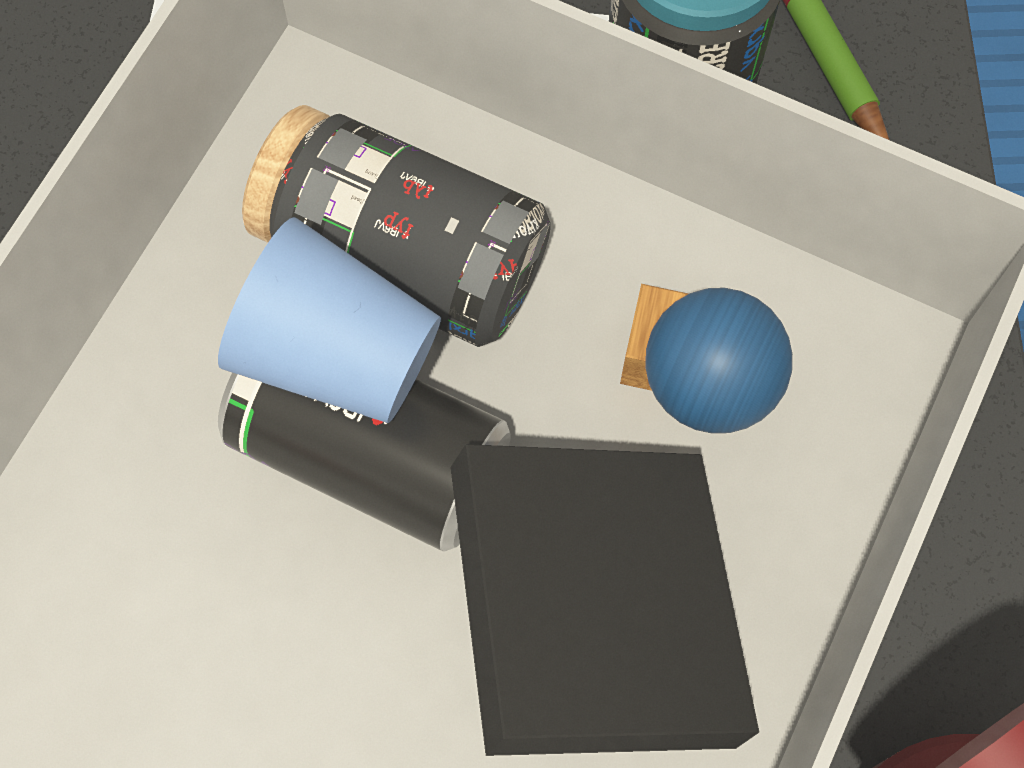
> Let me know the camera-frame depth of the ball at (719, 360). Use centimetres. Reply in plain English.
The ball at (719, 360) sits 67.8cm from the camera.
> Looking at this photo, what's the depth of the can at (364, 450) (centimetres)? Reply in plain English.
Along the camera's viewing axis, the can at (364, 450) is 70.2cm out.
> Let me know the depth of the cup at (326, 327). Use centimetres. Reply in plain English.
The z-distance from the camera to the cup at (326, 327) is 65.6cm.
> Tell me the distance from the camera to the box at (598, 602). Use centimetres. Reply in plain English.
The distance between the lens and the box at (598, 602) is 65.8cm.
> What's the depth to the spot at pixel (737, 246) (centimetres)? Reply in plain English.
Relative to the camera, the spot at pixel (737, 246) sits at a depth of 80.7cm.
